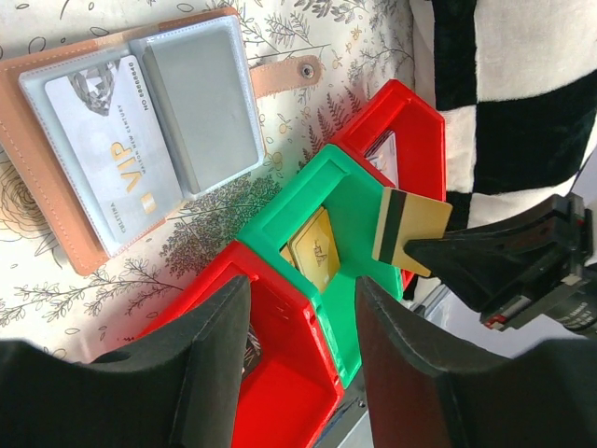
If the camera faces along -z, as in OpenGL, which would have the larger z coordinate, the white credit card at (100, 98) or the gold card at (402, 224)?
The white credit card.
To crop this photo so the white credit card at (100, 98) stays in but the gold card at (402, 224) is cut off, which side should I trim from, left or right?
Right.
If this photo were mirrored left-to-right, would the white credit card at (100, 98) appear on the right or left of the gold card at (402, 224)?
Right.
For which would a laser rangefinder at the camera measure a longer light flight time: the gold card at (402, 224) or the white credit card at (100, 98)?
The gold card.
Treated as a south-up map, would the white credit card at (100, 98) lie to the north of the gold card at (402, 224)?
No.
